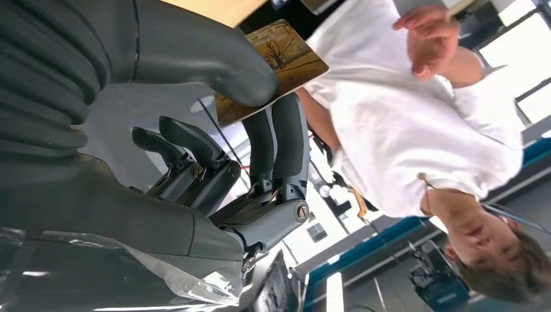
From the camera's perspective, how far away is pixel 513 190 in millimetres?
3427

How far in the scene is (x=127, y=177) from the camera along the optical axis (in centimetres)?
107.2

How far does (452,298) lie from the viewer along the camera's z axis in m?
1.797

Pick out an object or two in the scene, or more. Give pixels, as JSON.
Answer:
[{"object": "room key card", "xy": [276, 67]}]

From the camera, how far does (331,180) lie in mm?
2171
